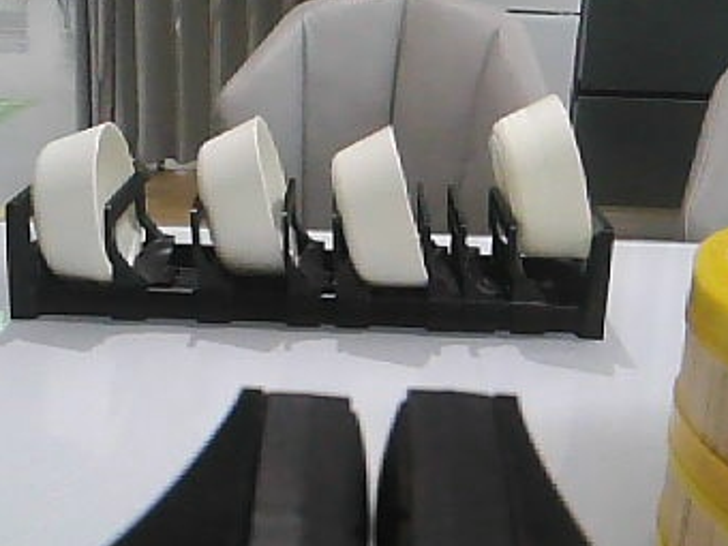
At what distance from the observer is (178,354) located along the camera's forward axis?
667 millimetres

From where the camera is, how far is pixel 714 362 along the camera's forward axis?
1.327 feet

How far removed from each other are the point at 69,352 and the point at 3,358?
0.039 meters

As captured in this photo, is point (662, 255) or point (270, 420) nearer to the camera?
point (270, 420)

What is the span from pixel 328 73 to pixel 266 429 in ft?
4.767

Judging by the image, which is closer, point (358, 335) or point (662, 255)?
point (358, 335)

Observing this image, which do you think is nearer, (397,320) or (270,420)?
(270,420)

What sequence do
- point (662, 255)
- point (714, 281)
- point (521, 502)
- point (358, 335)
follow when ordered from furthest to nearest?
point (662, 255) → point (358, 335) → point (714, 281) → point (521, 502)

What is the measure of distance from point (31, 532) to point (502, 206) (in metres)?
0.400

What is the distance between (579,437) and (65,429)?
278 millimetres

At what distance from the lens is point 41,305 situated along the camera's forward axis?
711mm

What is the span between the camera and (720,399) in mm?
403

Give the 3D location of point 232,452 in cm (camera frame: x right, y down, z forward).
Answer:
(-1.2, 1.7, 10.0)

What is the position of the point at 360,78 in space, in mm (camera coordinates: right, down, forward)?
(-5, -287, 1532)

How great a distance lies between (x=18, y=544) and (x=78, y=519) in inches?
1.15

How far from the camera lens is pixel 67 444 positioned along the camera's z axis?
552 millimetres

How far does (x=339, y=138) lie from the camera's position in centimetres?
153.6

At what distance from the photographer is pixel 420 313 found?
0.711 meters

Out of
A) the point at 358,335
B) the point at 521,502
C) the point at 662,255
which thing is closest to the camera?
the point at 521,502

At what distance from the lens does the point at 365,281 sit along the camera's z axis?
71.4 cm

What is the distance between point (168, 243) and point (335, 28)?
81.0 cm

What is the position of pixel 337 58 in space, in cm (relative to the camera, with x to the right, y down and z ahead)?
(-3.9, -31.3, 152.3)

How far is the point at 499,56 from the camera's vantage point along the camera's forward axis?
146.7 cm
